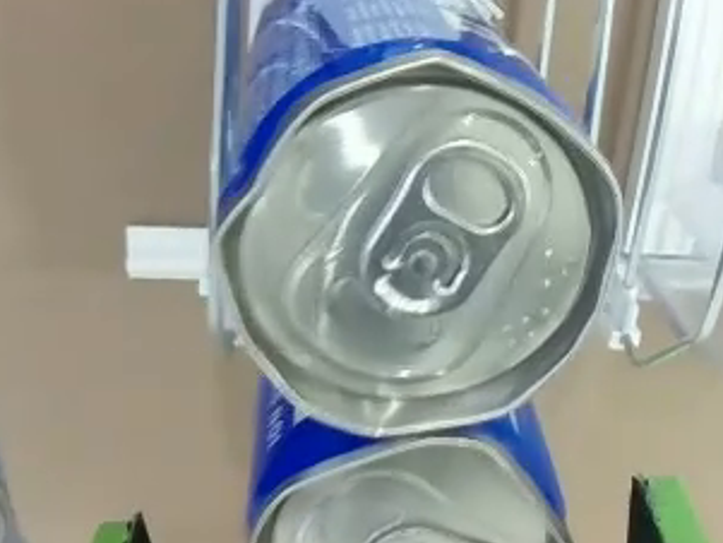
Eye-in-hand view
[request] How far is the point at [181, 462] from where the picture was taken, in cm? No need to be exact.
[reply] 30 cm.
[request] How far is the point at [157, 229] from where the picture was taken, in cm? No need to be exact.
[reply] 26 cm.
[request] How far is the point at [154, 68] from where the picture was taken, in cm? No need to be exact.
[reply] 24 cm.
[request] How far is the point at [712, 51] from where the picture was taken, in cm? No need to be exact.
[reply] 24 cm.
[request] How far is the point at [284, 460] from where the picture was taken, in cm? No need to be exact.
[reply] 13 cm.
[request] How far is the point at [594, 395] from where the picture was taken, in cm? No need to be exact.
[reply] 30 cm.
